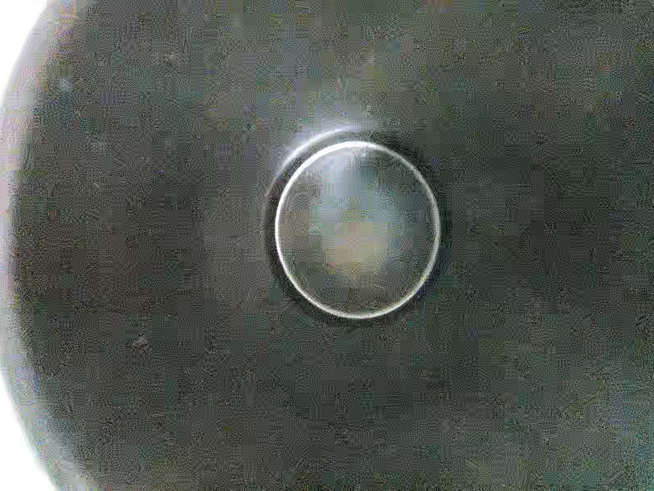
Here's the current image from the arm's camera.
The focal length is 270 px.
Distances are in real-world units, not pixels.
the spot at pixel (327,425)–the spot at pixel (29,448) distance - 2 in
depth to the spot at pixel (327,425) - 3 in
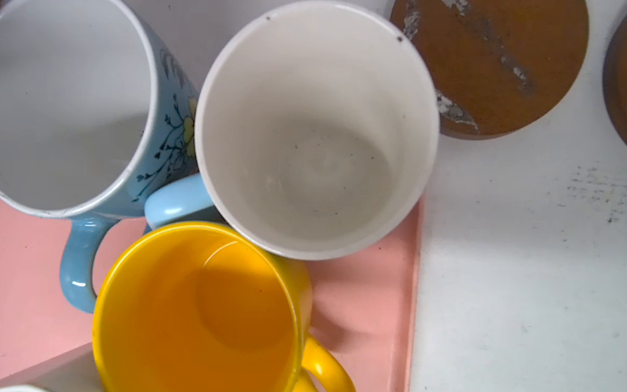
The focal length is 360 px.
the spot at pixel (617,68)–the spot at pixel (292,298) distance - 9 in
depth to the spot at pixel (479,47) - 9 in
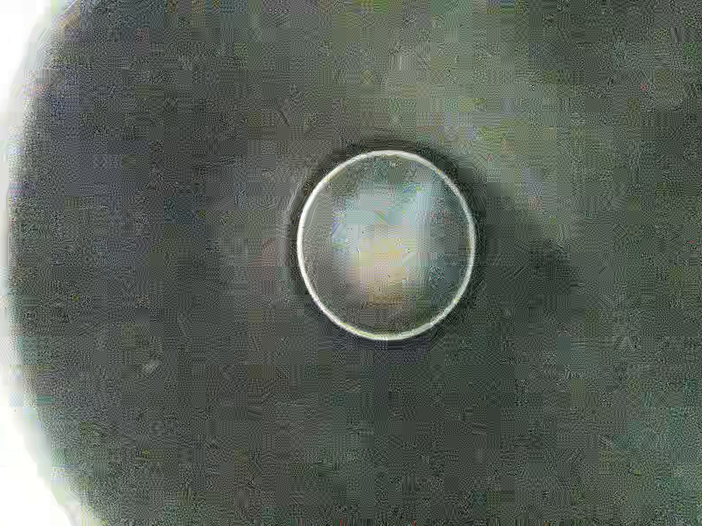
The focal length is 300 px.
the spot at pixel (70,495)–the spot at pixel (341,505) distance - 2 in
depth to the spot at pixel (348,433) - 4 in
